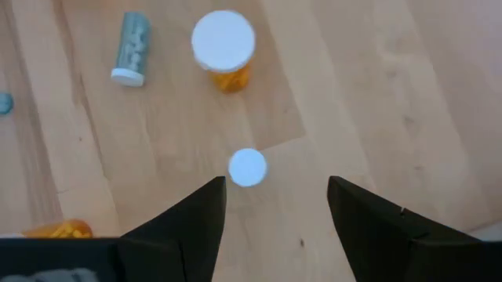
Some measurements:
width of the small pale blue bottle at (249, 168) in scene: 0.026 m
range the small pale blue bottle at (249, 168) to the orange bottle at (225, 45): 0.087 m
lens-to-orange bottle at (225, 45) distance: 0.178 m
